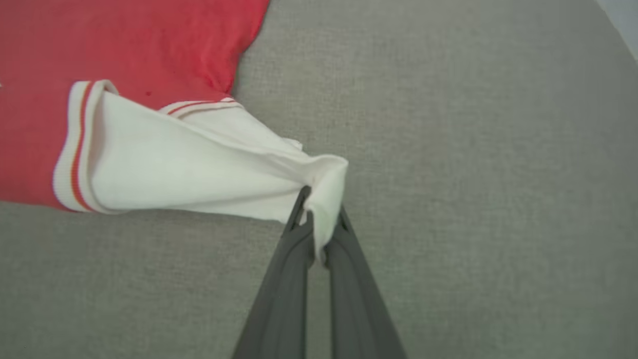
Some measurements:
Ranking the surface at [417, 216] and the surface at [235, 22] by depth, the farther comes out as the surface at [235, 22].
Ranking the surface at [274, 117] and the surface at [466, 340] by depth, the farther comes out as the surface at [274, 117].
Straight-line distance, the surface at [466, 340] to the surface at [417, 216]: 7.3 centimeters.
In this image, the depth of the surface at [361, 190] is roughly 16.4 centimeters.
